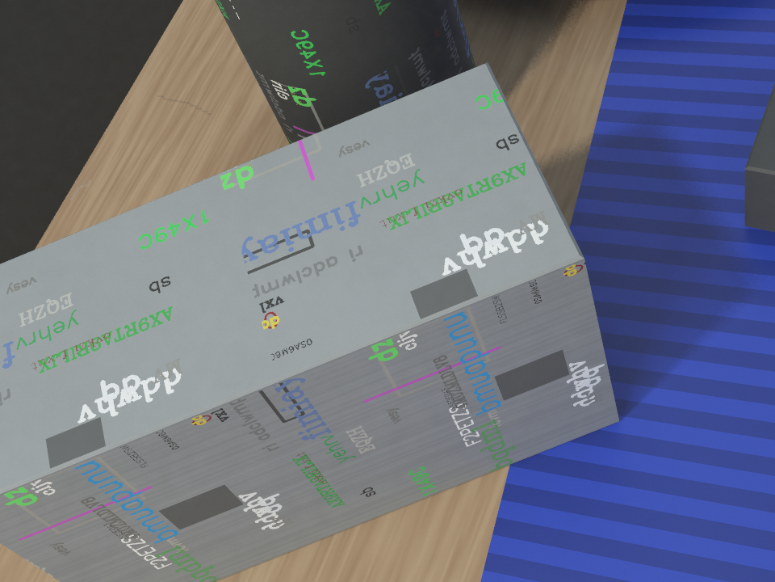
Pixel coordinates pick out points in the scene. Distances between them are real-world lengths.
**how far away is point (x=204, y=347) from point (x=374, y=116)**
74 mm

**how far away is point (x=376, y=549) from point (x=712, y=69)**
193 mm

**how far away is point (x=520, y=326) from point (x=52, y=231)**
218 mm

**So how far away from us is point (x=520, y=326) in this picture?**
287 mm

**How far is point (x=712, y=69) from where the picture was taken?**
401 mm

